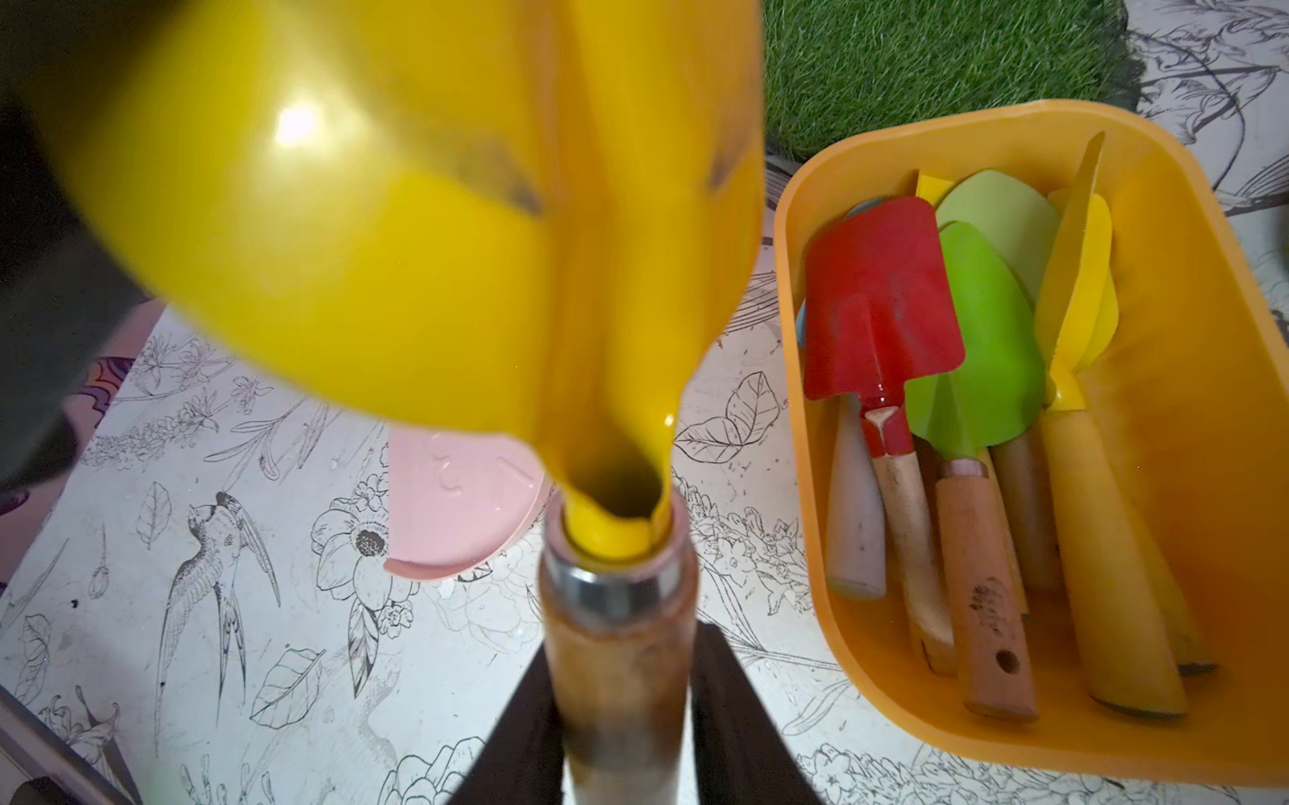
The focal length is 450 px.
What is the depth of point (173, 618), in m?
0.324
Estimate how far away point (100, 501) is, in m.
0.378
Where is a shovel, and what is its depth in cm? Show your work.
Position in the image: (973, 406)
Edge pixels: (968, 708), (978, 230)
Size in pixels = sqrt((978 - 968)**2 + (708 - 230)**2) = 478 px
True size ~ 19.6 cm
Depth = focal length * true size / size in pixels = 450 * 19.6 / 478 = 18.5 cm
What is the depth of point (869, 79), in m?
0.282
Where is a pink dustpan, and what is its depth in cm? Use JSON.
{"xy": [467, 481], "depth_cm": 29.4}
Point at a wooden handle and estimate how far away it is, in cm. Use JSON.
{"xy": [897, 467], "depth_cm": 19.8}
